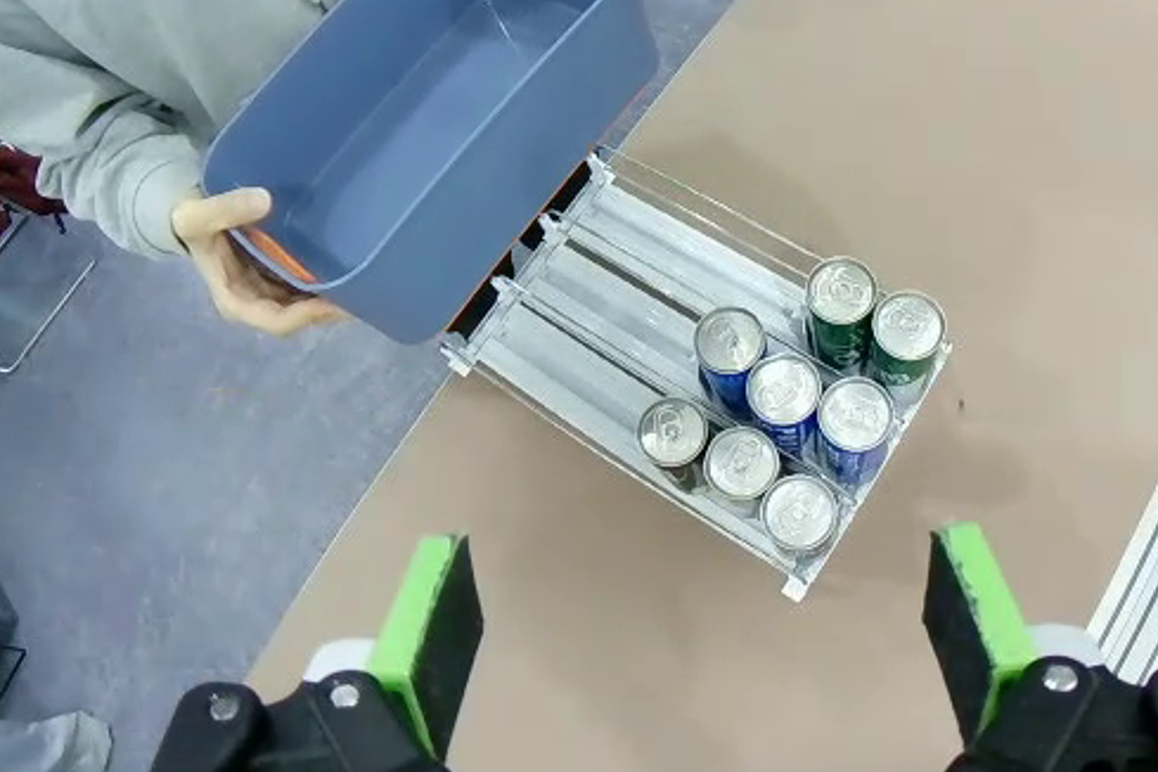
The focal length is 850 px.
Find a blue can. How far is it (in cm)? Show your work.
Pixel: (782, 382)
Edge pixels: (750, 399), (815, 409)
Size in the image = √((815 − 750)² + (409 − 399)²) = 66 px
True size ≈ 4.5 cm
Depth = focal length × true size / size in the image = 850 × 4.5 / 66 = 58.0 cm
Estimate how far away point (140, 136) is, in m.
0.551
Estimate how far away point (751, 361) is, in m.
0.589
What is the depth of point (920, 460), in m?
0.683
